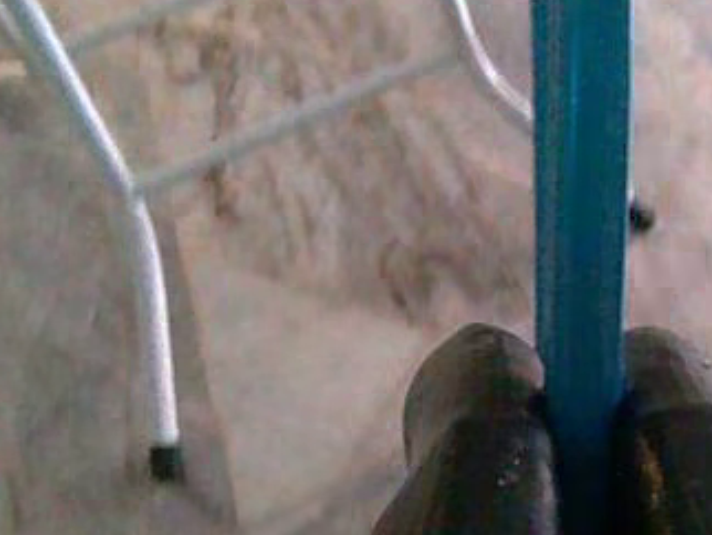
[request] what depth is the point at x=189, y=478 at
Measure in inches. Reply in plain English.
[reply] Looking through the camera, the point at x=189, y=478 is about 31.2 inches away.
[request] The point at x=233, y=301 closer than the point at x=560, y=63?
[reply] no
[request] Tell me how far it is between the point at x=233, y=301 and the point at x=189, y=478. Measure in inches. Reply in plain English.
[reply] The point at x=233, y=301 and the point at x=189, y=478 are 7.0 inches apart.
